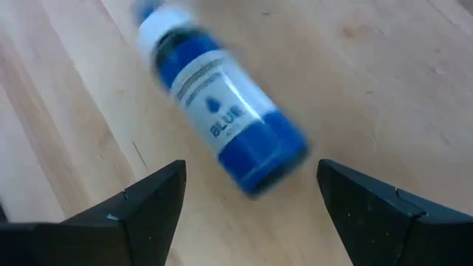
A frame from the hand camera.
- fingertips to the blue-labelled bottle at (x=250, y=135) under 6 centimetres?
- Yes.
